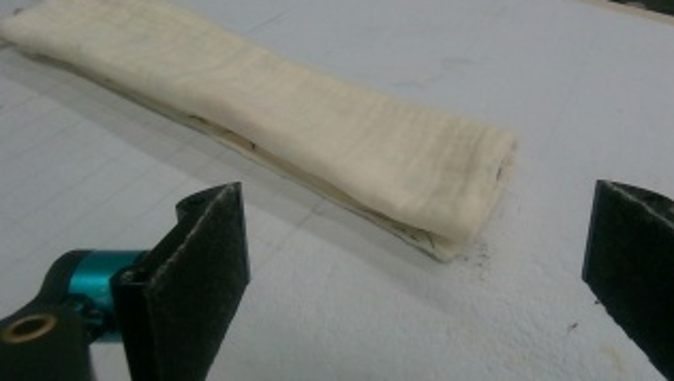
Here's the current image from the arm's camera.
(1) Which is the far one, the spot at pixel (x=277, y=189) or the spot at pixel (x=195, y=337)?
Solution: the spot at pixel (x=277, y=189)
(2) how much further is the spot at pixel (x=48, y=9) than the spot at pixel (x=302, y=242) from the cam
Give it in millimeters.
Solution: 104 mm
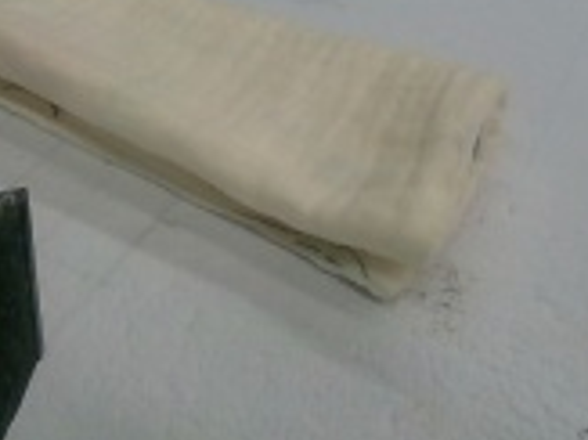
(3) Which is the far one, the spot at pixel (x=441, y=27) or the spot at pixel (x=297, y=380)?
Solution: the spot at pixel (x=441, y=27)
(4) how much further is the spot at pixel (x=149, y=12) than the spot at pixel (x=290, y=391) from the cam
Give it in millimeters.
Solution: 64 mm
